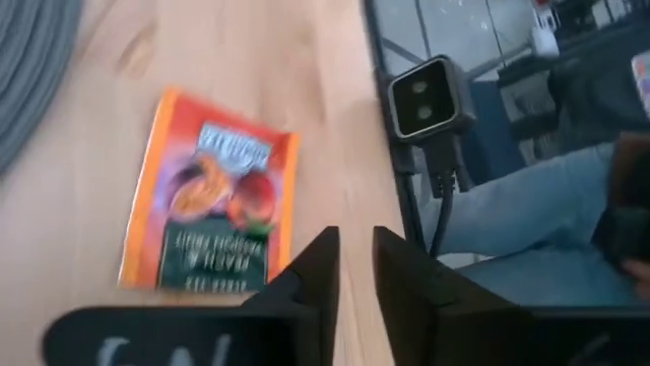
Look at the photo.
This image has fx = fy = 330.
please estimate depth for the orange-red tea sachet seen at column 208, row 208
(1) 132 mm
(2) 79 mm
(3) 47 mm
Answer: 1
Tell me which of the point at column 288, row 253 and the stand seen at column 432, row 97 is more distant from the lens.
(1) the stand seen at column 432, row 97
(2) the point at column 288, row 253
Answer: 1
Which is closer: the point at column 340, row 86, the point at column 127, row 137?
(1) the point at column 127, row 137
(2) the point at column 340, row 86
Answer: 1
